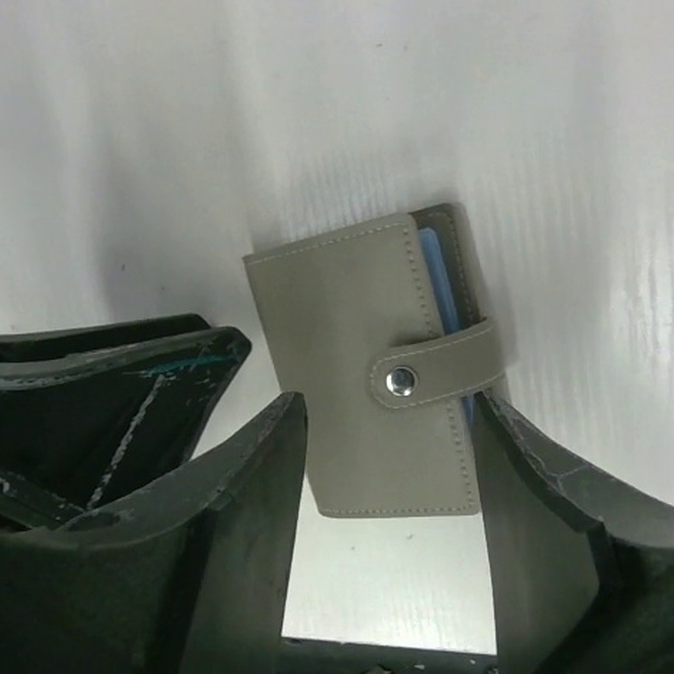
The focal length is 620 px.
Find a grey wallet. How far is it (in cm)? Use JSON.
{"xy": [381, 339], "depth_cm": 21.1}
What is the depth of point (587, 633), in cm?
6.1
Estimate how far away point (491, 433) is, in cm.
12.1
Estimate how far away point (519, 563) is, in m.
0.094
